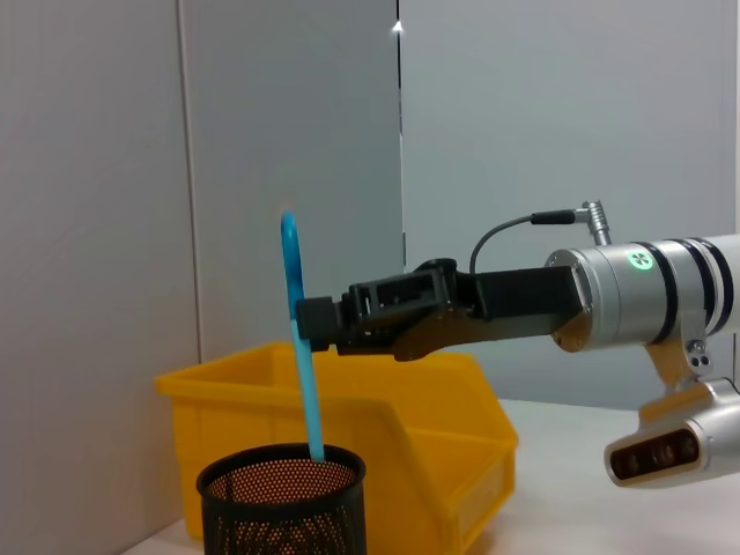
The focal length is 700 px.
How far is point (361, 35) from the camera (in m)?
0.81
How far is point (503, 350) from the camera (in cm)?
90.9
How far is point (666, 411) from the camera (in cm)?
37.3
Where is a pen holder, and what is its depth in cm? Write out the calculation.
Position in the image: (252, 520)
Edge pixels: (201, 499), (362, 499)
Size in the image = 362 − 201 = 161 px
Actual size ≈ 7.4 cm
Depth = focal length × actual size / size in the image = 700 × 7.4 / 161 = 32.2 cm
